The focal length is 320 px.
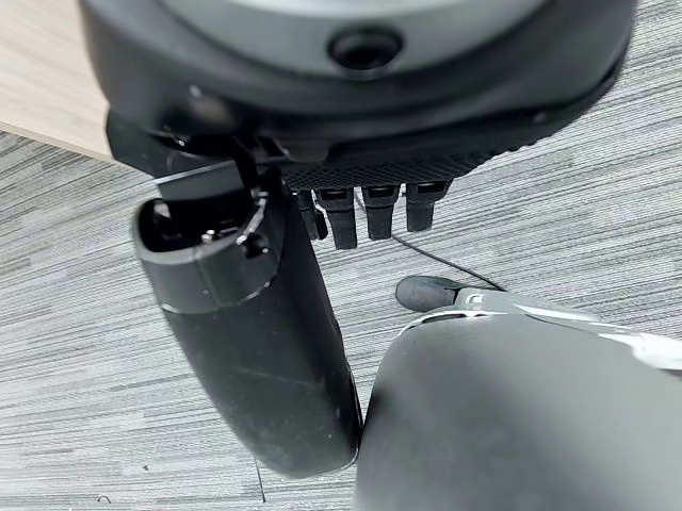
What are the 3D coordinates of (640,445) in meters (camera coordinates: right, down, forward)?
(0.069, 0.041, 0.074)

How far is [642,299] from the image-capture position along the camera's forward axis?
51.8 centimetres

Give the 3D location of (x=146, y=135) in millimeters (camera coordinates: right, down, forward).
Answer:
(-36, -24, 60)

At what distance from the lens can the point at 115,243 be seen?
79.0 centimetres

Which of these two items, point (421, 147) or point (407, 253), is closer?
point (421, 147)

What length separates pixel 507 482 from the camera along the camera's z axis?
0.069 meters

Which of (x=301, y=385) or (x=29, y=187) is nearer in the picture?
(x=301, y=385)

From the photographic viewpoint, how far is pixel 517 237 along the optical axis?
1.836 feet

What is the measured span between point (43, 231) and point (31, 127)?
0.549 m

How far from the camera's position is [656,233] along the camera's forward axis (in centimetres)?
51.1

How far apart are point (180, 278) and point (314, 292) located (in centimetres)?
3.0

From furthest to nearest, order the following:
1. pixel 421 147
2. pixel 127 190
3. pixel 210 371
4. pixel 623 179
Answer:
pixel 127 190 > pixel 623 179 > pixel 210 371 > pixel 421 147

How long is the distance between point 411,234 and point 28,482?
1353 millimetres

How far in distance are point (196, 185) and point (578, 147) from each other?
654 mm

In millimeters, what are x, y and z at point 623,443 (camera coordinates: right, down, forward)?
(65, 41, 74)

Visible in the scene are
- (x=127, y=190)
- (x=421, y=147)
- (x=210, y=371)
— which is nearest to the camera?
(x=421, y=147)

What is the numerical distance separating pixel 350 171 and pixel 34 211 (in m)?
1.152

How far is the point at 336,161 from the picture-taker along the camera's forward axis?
0.068 m

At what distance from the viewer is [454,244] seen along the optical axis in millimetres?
585

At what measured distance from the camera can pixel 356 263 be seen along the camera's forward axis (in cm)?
64.0

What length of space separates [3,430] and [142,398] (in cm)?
60.8

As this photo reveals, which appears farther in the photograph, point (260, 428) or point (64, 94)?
point (64, 94)

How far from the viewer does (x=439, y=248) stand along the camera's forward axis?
23.32 inches
